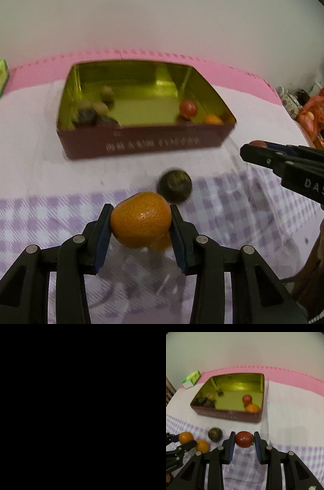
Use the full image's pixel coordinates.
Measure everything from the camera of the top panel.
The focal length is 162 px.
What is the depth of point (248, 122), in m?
0.295
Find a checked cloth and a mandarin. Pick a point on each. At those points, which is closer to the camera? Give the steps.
Checked cloth: at (7, 225), depth: about 13.6 cm
Mandarin: at (141, 219), depth: about 9.3 cm
Comparison: 9.3 < 13.6
Closer: mandarin
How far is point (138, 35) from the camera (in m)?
0.347
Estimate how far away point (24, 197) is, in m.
0.157
